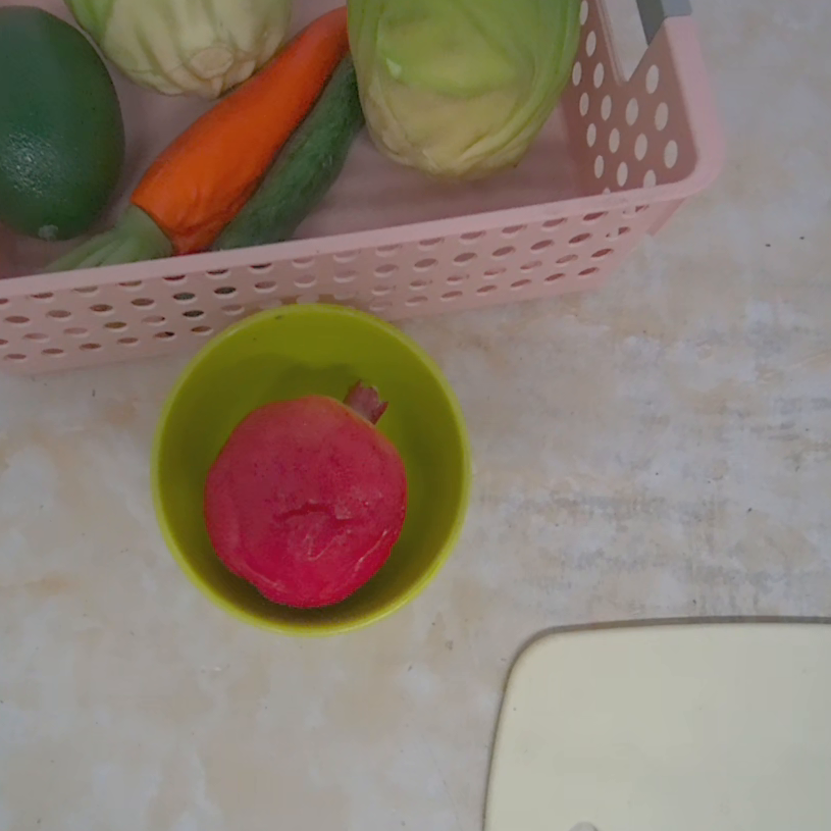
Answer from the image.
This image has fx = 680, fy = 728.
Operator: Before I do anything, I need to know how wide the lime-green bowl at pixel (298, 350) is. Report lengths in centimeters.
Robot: 11.0 cm
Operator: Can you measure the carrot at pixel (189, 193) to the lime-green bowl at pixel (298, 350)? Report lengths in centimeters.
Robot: 7.6 cm
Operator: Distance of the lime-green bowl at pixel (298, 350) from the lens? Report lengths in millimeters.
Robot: 259 mm
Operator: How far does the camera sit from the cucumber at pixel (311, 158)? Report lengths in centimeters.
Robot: 28.8 cm
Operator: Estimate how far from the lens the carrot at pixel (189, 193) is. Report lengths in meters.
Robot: 0.272 m
